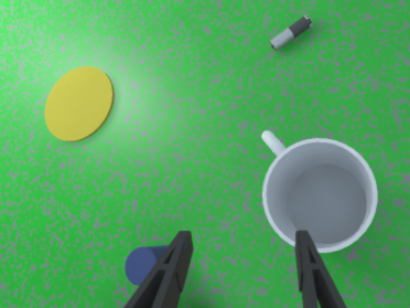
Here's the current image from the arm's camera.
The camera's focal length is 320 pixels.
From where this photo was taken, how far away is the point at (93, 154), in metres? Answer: The depth is 0.439m.
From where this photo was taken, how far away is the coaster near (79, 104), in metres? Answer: The depth is 0.463m.
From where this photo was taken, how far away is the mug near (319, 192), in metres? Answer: The depth is 0.305m.
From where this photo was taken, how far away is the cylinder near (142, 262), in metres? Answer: The depth is 0.324m.
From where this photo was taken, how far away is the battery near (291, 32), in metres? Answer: The depth is 0.347m.
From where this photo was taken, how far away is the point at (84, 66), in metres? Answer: The depth is 0.476m.
